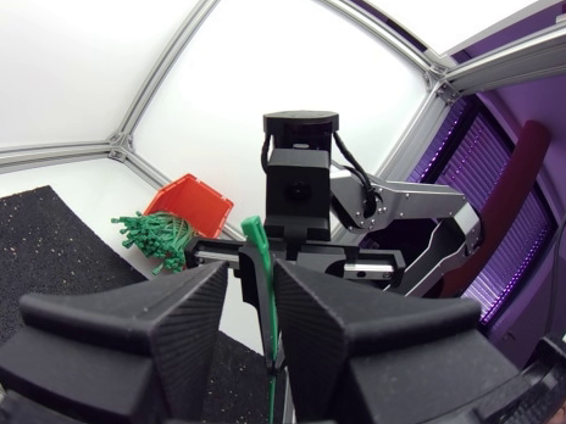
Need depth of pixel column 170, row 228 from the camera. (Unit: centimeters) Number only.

48.1

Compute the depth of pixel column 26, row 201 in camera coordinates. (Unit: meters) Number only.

0.327

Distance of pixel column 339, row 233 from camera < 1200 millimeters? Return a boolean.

true

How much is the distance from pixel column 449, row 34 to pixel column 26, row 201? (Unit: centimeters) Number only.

97.0

